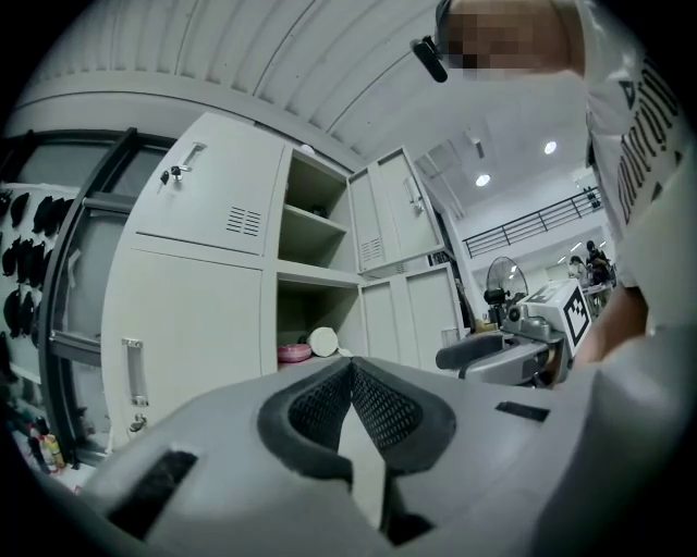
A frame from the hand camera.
The depth gap between point (211, 246) and the farther point (493, 264) is 416.3 cm.
The camera sees the pink box at (294, 353) at a depth of 40.1 cm.
The distance from the camera to point (393, 171) comes out to 50.2 cm.
The distance between the lens and point (468, 265) is 479.7 cm.
